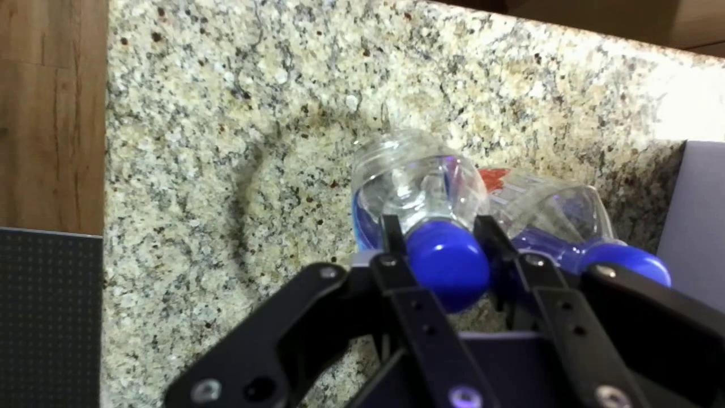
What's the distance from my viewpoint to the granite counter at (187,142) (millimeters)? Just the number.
306
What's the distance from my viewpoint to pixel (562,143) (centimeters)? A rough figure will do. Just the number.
34
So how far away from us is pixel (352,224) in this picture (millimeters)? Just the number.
333
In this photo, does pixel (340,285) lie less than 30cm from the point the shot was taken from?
Yes.
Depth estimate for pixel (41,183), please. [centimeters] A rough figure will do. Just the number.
108
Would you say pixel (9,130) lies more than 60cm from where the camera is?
Yes.
